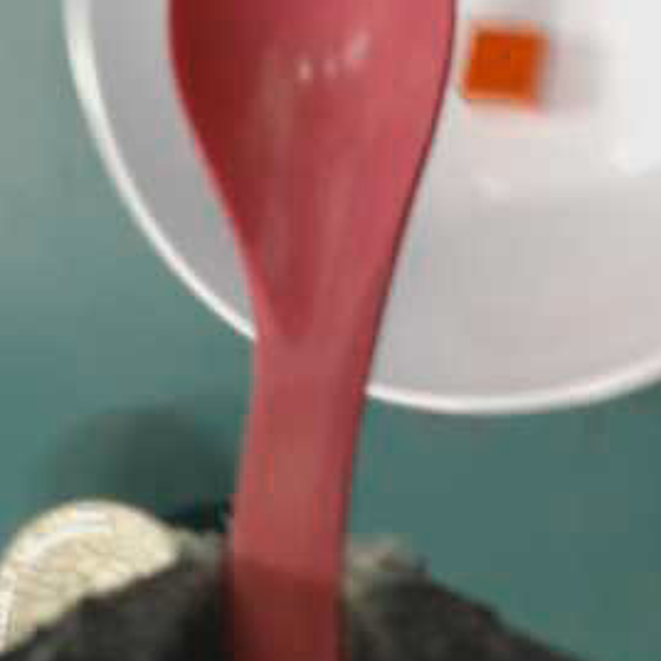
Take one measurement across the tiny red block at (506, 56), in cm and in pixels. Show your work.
True size ~ 1.5 cm
Endpoints: (501, 104), (510, 23)
Apparent size = sqrt((510 - 501)**2 + (104 - 23)**2) = 81 px
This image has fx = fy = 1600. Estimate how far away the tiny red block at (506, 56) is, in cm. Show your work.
Distance = focal length * true size / apparent size = 1600 * 1.5 / 81 = 29.6 cm
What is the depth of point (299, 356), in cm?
16.0
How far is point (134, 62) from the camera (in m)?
0.285
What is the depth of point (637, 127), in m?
0.302
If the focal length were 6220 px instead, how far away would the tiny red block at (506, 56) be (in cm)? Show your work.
Distance = focal length * true size / apparent size = 6220 * 1.5 / 81 = 115.2 cm
